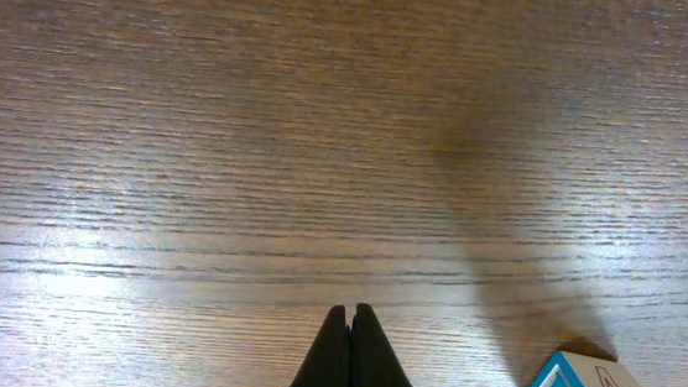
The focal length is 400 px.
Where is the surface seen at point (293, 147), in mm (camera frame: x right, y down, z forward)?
(-15, -14, 120)

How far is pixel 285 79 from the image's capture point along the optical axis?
0.112m

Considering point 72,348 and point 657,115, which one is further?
point 72,348

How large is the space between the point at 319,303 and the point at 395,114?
0.074m

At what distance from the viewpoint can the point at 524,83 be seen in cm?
11.2

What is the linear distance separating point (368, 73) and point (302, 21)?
0.022 m

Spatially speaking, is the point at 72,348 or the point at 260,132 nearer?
the point at 260,132

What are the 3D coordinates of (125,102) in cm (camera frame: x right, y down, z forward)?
(-6.2, -2.6, 11.4)

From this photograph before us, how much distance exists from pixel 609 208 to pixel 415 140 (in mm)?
71

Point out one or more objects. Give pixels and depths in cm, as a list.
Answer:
- blue-faced block [579, 385]: 14.4 cm

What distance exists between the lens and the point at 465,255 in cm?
13.8

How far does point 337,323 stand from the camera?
8.3cm

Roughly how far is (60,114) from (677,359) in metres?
0.241

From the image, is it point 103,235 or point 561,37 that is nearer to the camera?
point 561,37

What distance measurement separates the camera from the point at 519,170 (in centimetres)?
12.4

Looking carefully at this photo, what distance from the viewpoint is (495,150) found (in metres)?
0.121

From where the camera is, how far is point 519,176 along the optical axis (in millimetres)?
125

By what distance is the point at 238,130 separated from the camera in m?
0.118
